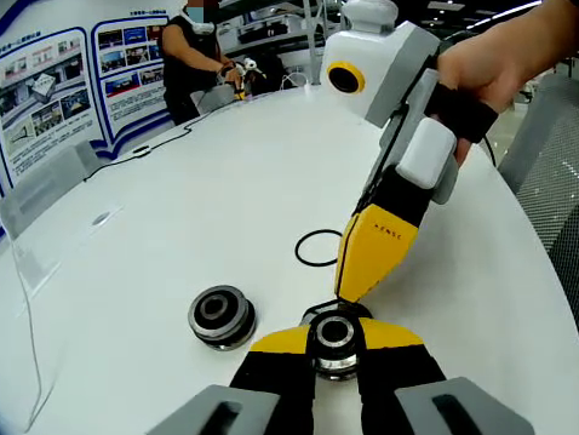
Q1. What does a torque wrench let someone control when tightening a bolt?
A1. How much turning force is applied

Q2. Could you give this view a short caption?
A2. Two grippers working at a white table

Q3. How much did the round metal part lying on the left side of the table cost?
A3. I can't tell its cost just from looking at it.

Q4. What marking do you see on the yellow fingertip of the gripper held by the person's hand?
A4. Small dark lettering

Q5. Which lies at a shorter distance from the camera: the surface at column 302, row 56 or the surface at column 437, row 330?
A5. surface at column 437, row 330

